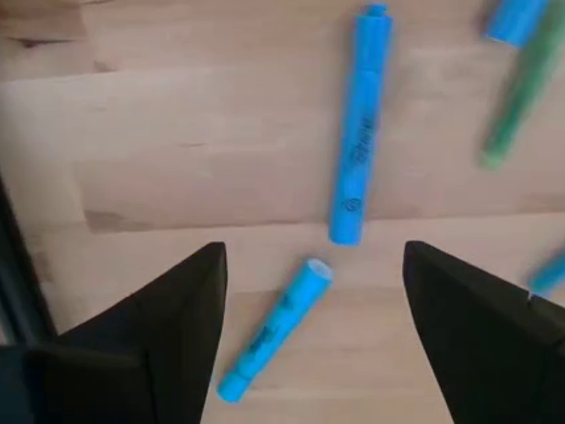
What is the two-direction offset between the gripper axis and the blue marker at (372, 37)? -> 3.2 cm to the right, 5.4 cm up.
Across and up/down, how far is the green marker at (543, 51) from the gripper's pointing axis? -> 11.6 cm to the right, 4.8 cm up.
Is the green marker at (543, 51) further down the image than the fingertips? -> No.
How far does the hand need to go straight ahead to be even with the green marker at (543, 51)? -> 11.9 cm.
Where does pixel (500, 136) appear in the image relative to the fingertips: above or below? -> Above.
